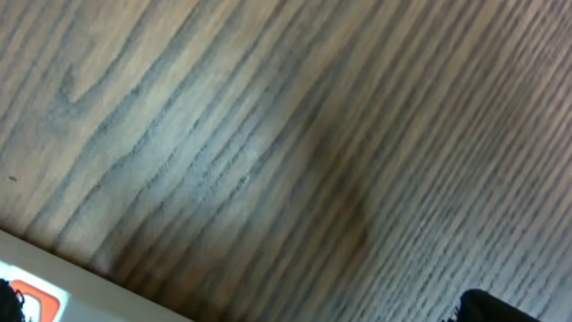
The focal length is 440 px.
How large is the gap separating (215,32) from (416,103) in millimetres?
64

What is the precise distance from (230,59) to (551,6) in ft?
0.308

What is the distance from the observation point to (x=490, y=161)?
0.132 meters

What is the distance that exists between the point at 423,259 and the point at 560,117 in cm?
5.7

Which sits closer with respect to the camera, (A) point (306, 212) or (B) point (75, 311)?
(B) point (75, 311)

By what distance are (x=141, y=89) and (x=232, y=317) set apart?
0.248ft

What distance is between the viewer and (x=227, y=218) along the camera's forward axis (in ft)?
0.434

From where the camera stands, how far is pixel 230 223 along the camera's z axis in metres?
0.132

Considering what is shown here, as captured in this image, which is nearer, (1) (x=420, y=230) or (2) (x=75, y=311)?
(2) (x=75, y=311)

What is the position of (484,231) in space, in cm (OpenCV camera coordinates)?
(5.8, 2.1, 13.3)

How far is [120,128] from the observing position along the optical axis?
13.1 centimetres

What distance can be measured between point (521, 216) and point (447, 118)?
36mm

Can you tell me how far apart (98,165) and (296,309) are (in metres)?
0.075

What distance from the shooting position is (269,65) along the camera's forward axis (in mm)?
130

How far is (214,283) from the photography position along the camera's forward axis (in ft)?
0.438

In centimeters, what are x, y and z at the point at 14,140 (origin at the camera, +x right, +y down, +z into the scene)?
(-8.6, -0.7, 13.1)

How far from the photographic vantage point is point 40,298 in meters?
0.112

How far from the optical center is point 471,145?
13.2cm

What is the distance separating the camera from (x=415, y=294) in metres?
0.134

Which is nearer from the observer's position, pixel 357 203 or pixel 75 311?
pixel 75 311

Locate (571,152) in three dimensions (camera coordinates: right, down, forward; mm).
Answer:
(82, -3, 132)
